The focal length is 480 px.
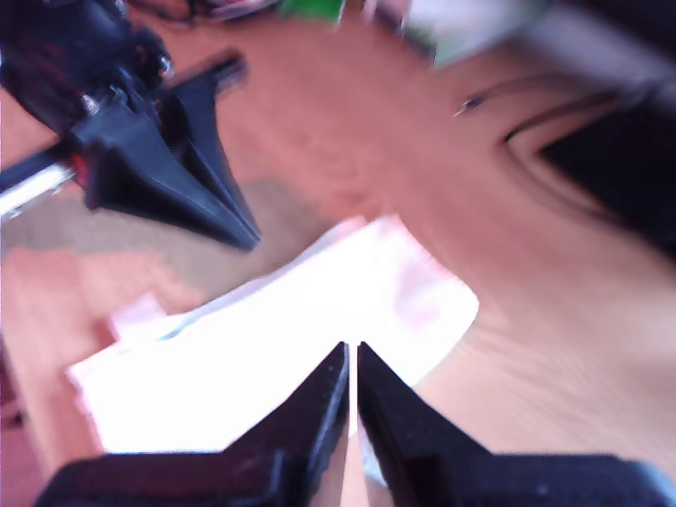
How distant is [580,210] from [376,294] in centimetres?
20.3

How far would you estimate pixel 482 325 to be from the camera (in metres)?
0.34

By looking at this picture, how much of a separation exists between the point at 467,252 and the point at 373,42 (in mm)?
314

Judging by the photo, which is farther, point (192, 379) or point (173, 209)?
point (192, 379)

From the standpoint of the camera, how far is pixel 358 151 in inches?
17.64

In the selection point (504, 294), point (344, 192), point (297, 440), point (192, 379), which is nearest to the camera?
point (297, 440)

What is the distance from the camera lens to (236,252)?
371mm

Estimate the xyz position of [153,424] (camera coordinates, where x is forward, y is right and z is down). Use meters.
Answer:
(0.286, -0.114, 0.100)

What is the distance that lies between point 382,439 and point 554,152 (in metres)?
0.43

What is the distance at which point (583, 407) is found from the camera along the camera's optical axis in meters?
0.31

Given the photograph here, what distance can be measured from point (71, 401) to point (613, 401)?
34.3cm

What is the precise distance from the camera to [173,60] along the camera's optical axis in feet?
1.71

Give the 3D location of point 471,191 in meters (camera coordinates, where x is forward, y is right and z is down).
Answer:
(0.424, 0.112, -0.057)

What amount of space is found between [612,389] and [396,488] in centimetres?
29.7

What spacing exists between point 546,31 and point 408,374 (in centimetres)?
46.1

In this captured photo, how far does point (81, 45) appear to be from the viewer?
0.22 m

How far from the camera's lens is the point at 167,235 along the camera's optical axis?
0.38 metres

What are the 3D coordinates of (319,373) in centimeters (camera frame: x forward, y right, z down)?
(10.8, -0.6, 2.7)

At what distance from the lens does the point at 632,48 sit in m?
0.49

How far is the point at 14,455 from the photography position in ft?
0.90

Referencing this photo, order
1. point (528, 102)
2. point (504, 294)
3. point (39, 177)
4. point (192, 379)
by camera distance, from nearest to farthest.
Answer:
point (39, 177) < point (192, 379) < point (504, 294) < point (528, 102)

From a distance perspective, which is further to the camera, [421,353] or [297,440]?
[421,353]
